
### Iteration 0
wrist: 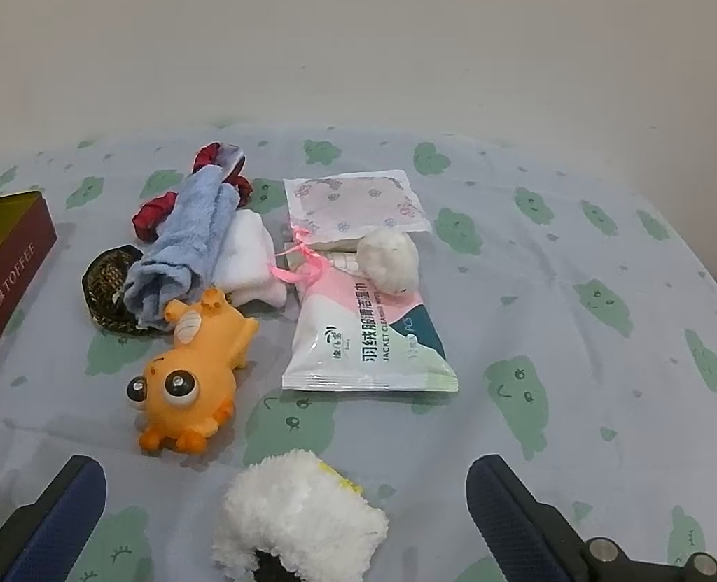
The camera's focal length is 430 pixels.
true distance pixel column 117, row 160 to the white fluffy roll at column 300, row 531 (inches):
20
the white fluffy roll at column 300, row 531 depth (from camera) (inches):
5

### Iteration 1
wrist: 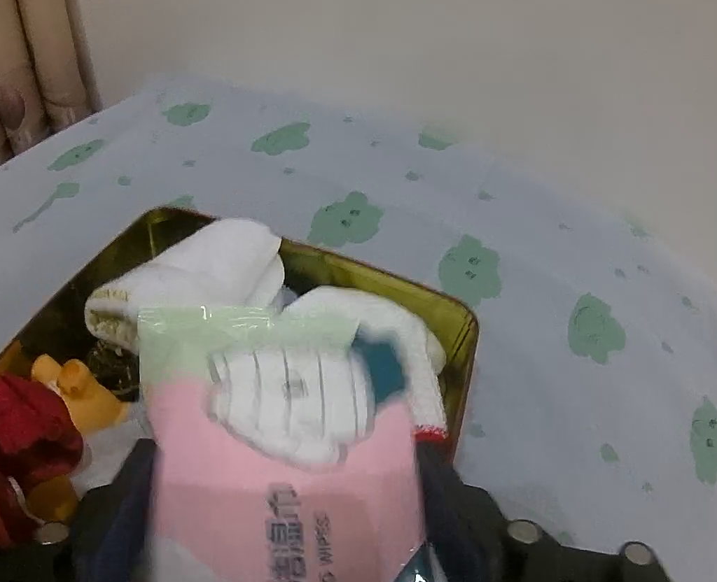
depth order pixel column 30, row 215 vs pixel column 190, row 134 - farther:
pixel column 190, row 134
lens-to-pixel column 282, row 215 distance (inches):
12
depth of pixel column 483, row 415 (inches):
8
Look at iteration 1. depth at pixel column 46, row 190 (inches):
12
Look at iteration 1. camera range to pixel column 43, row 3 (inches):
17
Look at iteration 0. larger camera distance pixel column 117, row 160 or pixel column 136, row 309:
pixel column 117, row 160
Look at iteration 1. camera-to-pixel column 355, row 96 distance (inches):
17
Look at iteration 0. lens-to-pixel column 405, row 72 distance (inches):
20
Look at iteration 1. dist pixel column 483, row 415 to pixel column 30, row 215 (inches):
14
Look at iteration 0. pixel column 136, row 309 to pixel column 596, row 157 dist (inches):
24
